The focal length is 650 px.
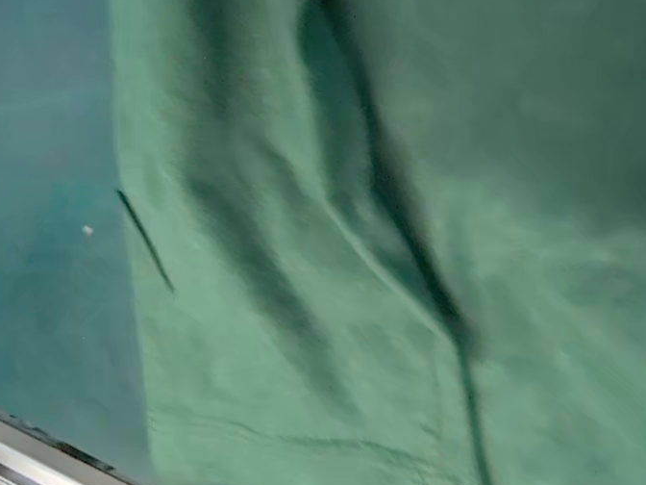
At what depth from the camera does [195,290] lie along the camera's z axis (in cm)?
21.2

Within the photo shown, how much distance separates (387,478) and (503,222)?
88 millimetres

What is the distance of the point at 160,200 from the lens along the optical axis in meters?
0.21

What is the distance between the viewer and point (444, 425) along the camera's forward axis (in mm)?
183

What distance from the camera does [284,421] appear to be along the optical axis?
0.21 meters

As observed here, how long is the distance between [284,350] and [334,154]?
63mm

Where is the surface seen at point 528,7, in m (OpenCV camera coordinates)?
(0.046, -0.049, 0.138)

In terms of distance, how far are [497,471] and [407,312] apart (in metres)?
0.05

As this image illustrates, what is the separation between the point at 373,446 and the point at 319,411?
0.064 feet

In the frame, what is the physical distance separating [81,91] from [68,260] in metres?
0.06

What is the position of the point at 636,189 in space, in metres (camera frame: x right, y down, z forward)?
(0.072, -0.011, 0.138)

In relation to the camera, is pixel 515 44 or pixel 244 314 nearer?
pixel 515 44

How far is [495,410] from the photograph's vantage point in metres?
0.17

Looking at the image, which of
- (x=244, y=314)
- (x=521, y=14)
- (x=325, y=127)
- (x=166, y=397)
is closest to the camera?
(x=521, y=14)

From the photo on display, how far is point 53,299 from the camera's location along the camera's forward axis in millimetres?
249

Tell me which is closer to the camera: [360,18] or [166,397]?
[360,18]

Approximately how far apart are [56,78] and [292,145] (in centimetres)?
8.6

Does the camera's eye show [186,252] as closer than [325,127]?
No

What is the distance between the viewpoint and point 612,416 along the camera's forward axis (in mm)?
158

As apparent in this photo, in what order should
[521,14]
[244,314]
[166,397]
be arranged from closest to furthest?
[521,14]
[244,314]
[166,397]

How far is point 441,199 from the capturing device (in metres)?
0.16

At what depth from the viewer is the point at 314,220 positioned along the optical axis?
0.595ft

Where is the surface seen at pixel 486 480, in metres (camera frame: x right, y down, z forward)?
(0.049, 0.065, 0.184)
